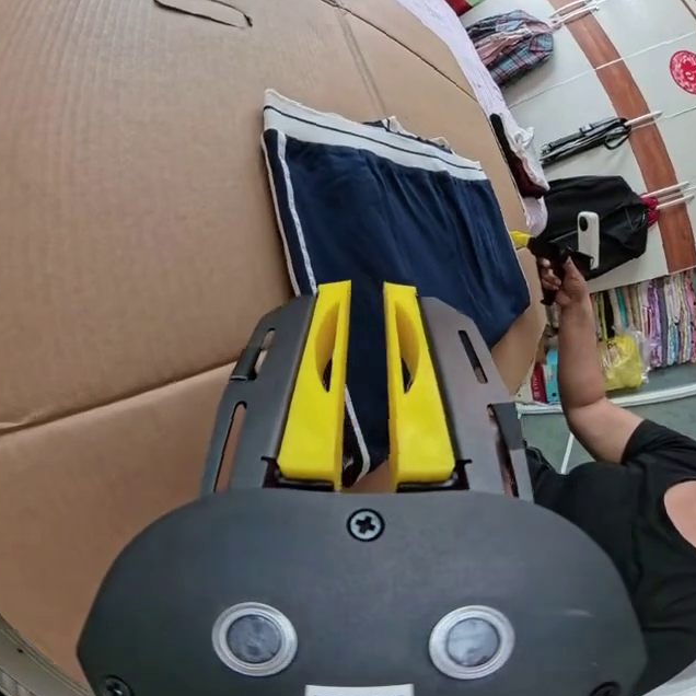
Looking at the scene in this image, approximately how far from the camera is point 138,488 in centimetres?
16.6

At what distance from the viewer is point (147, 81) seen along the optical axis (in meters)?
0.162

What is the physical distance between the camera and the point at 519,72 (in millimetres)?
1645

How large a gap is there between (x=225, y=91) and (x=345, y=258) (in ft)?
0.690

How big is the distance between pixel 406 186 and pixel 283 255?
0.744 feet

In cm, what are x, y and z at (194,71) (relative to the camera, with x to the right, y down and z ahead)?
(-15.4, -25.2, 19.1)

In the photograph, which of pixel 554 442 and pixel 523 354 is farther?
pixel 554 442

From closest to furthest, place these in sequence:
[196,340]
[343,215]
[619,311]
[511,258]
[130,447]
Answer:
[130,447] < [196,340] < [343,215] < [511,258] < [619,311]

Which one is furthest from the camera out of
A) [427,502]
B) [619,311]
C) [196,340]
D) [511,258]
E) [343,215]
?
[619,311]

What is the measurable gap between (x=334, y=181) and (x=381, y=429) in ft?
0.808

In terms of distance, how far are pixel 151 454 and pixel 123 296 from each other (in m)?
0.104

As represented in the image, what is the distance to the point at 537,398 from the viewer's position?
252.7 cm

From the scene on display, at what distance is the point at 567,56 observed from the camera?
1.363m

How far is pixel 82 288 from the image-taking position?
0.491 ft

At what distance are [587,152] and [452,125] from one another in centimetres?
224.4

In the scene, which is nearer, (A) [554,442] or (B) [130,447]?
(B) [130,447]

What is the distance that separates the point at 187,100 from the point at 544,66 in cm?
314.2

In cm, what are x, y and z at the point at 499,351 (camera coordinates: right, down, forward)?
(30.8, 1.6, 58.5)

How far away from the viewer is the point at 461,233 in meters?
0.448

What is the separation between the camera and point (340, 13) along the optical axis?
0.353 meters

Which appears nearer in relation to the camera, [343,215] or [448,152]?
[343,215]

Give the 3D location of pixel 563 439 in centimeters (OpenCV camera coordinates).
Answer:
(170.9, 81.6, 210.4)

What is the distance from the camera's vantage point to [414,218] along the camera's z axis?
14.95 inches
